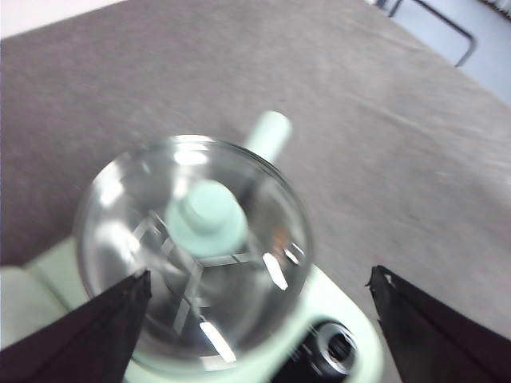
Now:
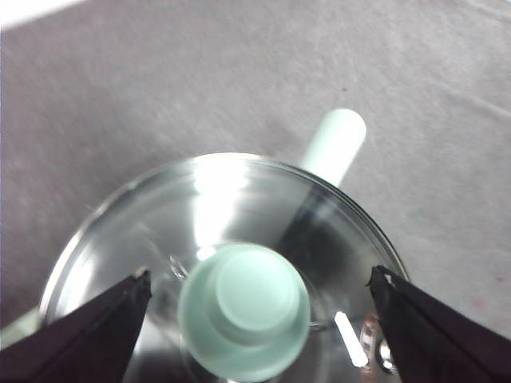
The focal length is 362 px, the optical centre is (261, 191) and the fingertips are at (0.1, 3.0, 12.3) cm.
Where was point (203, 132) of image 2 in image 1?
[168, 130]
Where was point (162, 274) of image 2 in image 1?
[147, 224]
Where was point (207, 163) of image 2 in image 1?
[180, 143]
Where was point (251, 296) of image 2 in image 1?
[212, 205]
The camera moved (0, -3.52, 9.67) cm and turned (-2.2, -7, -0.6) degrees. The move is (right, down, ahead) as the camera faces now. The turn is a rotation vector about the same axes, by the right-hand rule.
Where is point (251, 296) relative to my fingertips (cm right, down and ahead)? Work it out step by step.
Match in image 1: (212, 205)
Lens distortion: small
Without the rotation = (212, 205) rotated by (2.2, 7, 0.6) degrees = (256, 191)
Shift in y = 191 - 296 = -105 px
Pixels from centre = 191 - 191 = 0 px
Depth = (focal length × move down - pixels from centre × move ahead) / shift = (362 × (-3.52) - 0 × 9.67) / (-105) = (-1274.24 - 0) / (-105) = -1274.24 / (-105) = 12.1 cm
Right of the camera = (x - centre x) × depth / focal length = (251 - 261) × 12.1 / 362 = -0.3 cm
Down from the camera = (y - centre y) × depth / focal length = (296 - 191) × 12.1 / 362 = 3.5 cm
From the fingertips = (right, down, depth) - fingertips = (-0.3, 3.5, 12.1) - (0.1, 3.0, 12.3) = (-0.4, 0.5, -0.2) cm
Would closing now pinch that exact spot? yes
